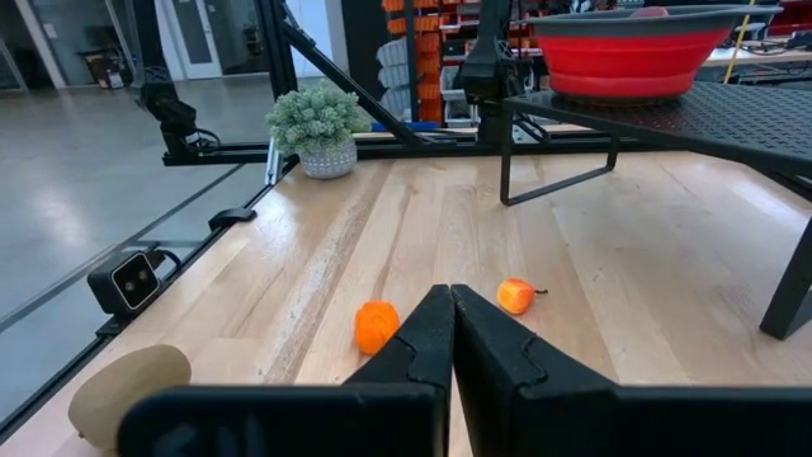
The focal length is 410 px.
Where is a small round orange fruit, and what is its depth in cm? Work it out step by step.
Pixel: (376, 319)
Edges: (355, 343), (393, 306)
Span in pixels = √((393 - 355)² + (343 - 306)²) = 53 px
Actual span ≈ 4.1 cm
Distance from the camera = focal length · actual span / span in pixels = 410 · 4.1 / 53 = 31.7 cm
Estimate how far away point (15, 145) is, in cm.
425.6
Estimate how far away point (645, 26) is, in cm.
34.4
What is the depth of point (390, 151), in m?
0.74
